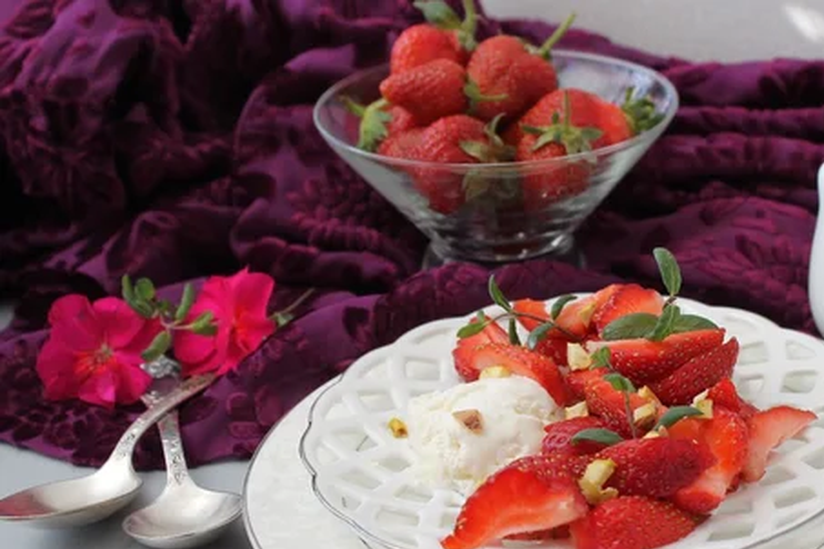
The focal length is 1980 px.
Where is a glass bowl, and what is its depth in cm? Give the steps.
Position in the image: (497, 188)
Endpoints: (366, 180), (661, 133)
Size in the image = sqrt((661 - 366)**2 + (180 - 133)**2) = 299 px
Actual size ~ 11.8 cm
Distance = focal length * actual size / size in the image = 1980 * 11.8 / 299 = 78.1 cm
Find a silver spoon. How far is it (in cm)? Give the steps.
Position in the image: (180, 500)
Endpoints: (155, 393), (188, 548)
Size in the image = sqrt((188 - 155)**2 + (548 - 393)**2) = 158 px
Actual size ~ 5.2 cm
Distance = focal length * actual size / size in the image = 1980 * 5.2 / 158 = 65.2 cm
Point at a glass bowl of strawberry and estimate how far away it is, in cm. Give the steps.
Position in the image: (497, 142)
Endpoints: (333, 149), (664, 128)
Size in the image = sqrt((664 - 333)**2 + (149 - 128)**2) = 332 px
Actual size ~ 13.0 cm
Distance = focal length * actual size / size in the image = 1980 * 13.0 / 332 = 77.5 cm
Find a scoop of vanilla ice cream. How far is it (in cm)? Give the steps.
Position in the image: (482, 440)
Endpoints: (413, 451), (553, 402)
Size in the image = sqrt((553 - 413)**2 + (451 - 402)**2) = 148 px
Actual size ~ 4.8 cm
Distance = focal length * actual size / size in the image = 1980 * 4.8 / 148 = 64.2 cm
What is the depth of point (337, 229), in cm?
81.7
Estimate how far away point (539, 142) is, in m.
0.76
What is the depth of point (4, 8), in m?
0.86
